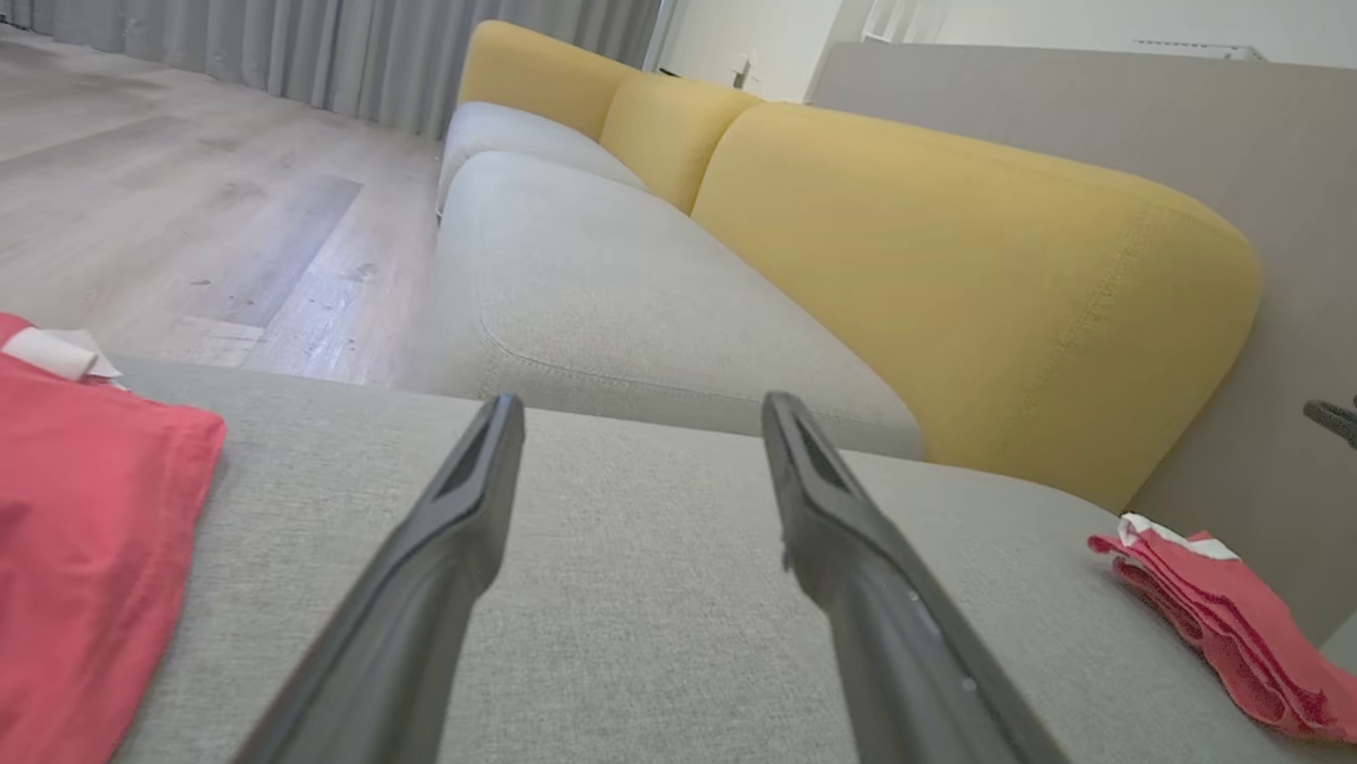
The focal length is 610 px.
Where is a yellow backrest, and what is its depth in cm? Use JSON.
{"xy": [1023, 279], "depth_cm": 70.4}
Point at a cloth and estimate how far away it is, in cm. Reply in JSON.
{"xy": [24, 477], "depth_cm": 16.8}
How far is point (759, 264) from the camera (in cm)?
126.1
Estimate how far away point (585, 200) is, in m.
1.114
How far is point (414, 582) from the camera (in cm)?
6.9
